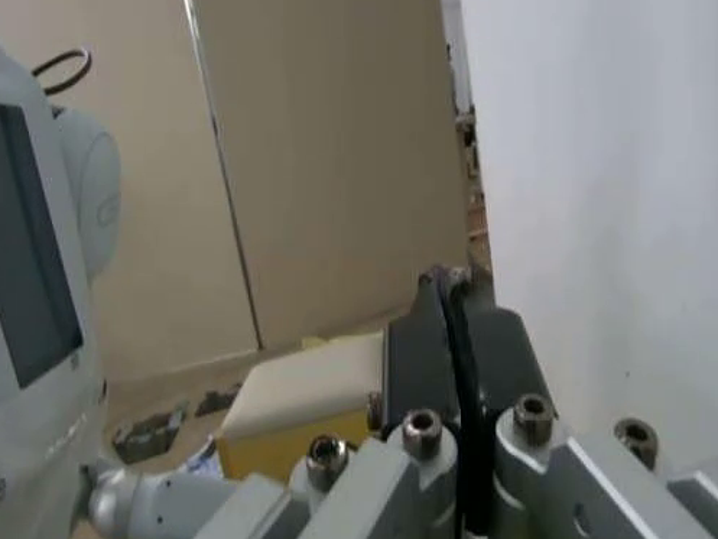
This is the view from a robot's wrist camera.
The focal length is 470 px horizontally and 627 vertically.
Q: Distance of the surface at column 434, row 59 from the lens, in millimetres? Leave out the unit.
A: 2534
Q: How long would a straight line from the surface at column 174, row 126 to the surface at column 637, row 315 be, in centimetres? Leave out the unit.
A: 231.4
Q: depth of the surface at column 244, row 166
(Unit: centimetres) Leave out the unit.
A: 245.8
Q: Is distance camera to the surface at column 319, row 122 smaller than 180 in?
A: Yes.
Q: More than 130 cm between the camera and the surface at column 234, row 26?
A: Yes.
